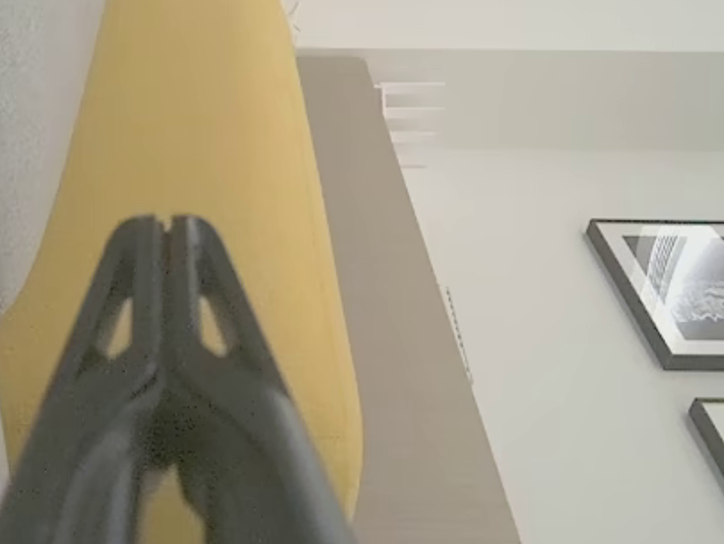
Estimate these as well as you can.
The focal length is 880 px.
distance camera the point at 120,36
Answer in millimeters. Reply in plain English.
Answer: The estimated depth of the point at 120,36 from the camera is 1303 mm.
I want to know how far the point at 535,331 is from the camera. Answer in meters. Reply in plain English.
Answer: The point at 535,331 sits 1.811 m from the camera.
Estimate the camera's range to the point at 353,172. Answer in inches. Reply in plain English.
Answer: The estimated depth of the point at 353,172 from the camera is 66.0 in.
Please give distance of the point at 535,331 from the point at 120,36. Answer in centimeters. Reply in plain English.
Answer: The 3D distance between the point at 535,331 and the point at 120,36 comes to 98.0 cm.
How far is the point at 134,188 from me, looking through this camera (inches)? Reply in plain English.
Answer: Seen from the camera, the point at 134,188 lies at a depth of 39.5 in.
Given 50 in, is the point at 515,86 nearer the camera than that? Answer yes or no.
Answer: no
